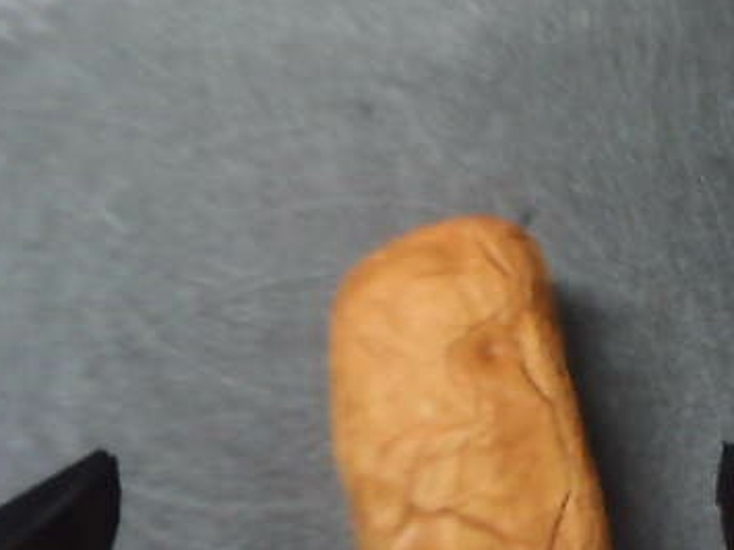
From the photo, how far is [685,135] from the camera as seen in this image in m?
0.23

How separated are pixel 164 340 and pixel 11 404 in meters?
0.04

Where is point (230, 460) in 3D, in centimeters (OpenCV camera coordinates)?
(-3.0, 4.1, 21.2)

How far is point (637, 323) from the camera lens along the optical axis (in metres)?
0.22

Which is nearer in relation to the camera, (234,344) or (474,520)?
(474,520)

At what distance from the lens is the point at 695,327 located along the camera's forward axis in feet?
0.70

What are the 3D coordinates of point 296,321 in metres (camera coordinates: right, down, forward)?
(-0.017, 0.011, 0.221)

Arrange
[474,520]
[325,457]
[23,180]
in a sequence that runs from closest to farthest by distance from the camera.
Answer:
1. [474,520]
2. [325,457]
3. [23,180]

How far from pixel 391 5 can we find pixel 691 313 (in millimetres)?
112

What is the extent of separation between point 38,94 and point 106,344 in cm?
7.1

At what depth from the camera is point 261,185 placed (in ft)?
0.77

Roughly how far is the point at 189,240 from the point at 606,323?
10.2 centimetres

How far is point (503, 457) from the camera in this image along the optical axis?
160 millimetres

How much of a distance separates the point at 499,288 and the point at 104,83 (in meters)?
0.13

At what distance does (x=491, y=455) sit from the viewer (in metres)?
0.16

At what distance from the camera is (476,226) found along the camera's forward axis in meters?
0.18

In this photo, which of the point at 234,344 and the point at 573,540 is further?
the point at 234,344

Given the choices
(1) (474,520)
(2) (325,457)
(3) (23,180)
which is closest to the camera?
(1) (474,520)

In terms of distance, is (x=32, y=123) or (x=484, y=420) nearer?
(x=484, y=420)

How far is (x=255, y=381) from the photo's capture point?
217 mm

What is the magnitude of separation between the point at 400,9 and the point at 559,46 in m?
0.04

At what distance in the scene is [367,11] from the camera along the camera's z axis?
0.25 m

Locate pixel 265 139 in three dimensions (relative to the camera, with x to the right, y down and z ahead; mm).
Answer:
(-26, -34, 237)
